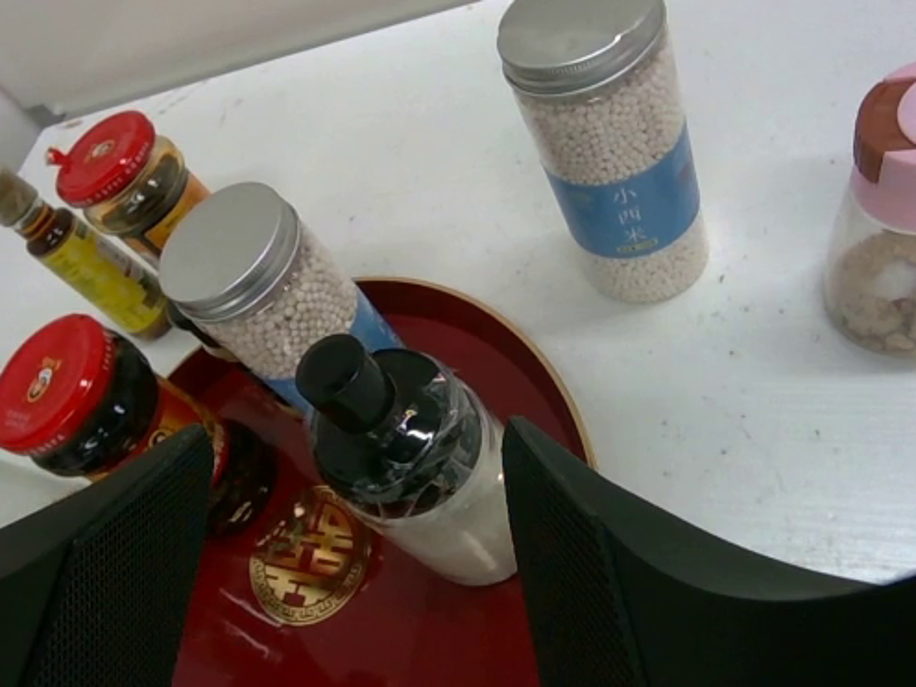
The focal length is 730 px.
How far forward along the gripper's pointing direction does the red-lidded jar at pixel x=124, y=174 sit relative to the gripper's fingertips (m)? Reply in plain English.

Along the tool axis, the red-lidded jar at pixel x=124, y=174 sits beyond the tool tip by 0.236 m.

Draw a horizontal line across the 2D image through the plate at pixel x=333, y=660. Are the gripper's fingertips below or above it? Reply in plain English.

The gripper's fingertips appear above the plate at pixel x=333, y=660 in the 2D image.

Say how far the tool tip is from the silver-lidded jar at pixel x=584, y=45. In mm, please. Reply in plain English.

The distance from the fingertips to the silver-lidded jar at pixel x=584, y=45 is 170 mm.

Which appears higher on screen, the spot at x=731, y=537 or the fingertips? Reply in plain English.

The fingertips are higher in the picture.

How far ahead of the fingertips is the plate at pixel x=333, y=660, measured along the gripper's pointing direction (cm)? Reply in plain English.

The plate at pixel x=333, y=660 lies ahead of the gripper tips, along the gripper axis, by 2.1 cm.

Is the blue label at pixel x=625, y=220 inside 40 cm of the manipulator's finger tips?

Yes

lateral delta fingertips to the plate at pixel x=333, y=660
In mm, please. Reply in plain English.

Lining my fingers up with the plate at pixel x=333, y=660 takes a sideways move of 16 mm left.

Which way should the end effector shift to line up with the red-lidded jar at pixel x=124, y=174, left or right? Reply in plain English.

Measured against the claw, the red-lidded jar at pixel x=124, y=174 lies left.

